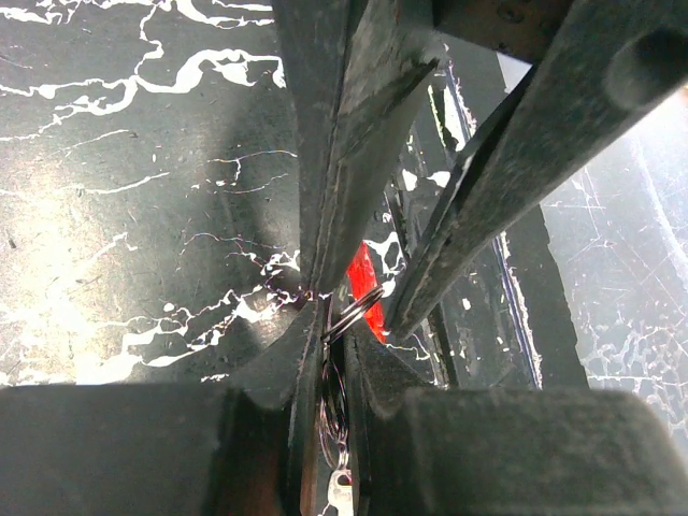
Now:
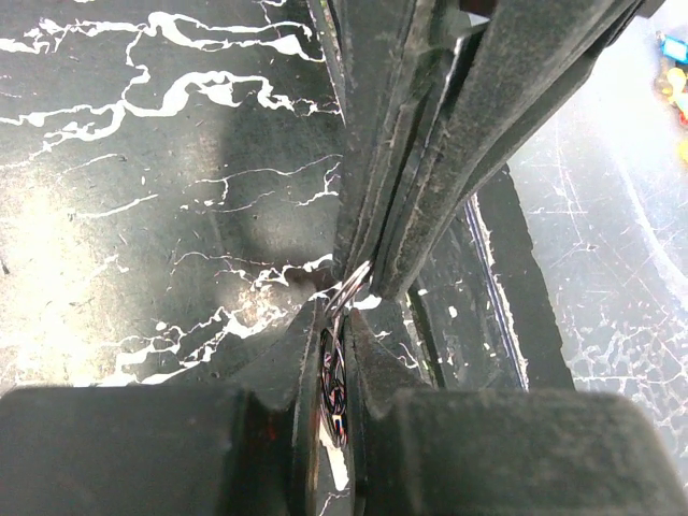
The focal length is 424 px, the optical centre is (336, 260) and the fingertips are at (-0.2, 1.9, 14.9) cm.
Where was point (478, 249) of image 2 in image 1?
[494, 241]
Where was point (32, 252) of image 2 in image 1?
[40, 226]
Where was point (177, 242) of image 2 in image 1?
[188, 222]
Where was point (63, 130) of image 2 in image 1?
[74, 104]
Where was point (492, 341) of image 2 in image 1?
[506, 335]
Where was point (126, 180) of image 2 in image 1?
[137, 156]
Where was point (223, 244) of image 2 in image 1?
[234, 226]
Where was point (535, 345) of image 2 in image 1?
[550, 341]
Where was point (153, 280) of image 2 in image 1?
[162, 259]
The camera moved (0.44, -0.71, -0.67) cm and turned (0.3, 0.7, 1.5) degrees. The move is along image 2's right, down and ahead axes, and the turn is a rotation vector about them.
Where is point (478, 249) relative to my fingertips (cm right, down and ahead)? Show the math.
In image 1: (494, 241)
Lens distortion: small, but the shift is too small to rely on once the turn is undone
Depth by eye: about 31.8 cm
Right of the camera: about 10.8 cm
Down from the camera: about -0.8 cm
From the fingertips = (right, down, depth) - fingertips = (10.8, -0.8, 31.8) - (-0.2, 1.9, 14.9) = (11.0, -2.7, 16.9) cm
Would the fingertips close on that exact spot? no
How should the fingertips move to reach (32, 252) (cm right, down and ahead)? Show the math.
In image 1: (40, 226)
Lens distortion: small
Without the rotation = (40, 226) rotated by (-0.3, -0.7, -1.5) degrees = (32, 236)
Parallax in y = 236 - 252 = -16 px
Pixels from centre = 236 - 260 = -24 px
Depth = (focal length * move down - pixels from centre * move ahead) / parallax = (424 * (-0.71) - (-24) * (-0.67)) / (-16) = (-301.04 - 16.08) / (-16) = -317.12 / (-16) = 19.8 cm
Right of the camera: about -14.4 cm
Down from the camera: about -0.4 cm
From the fingertips = (right, down, depth) - fingertips = (-14.4, -0.4, 19.8) - (-0.2, 1.9, 14.9) = (-14.2, -2.3, 4.9) cm
Would the fingertips close on that exact spot? no
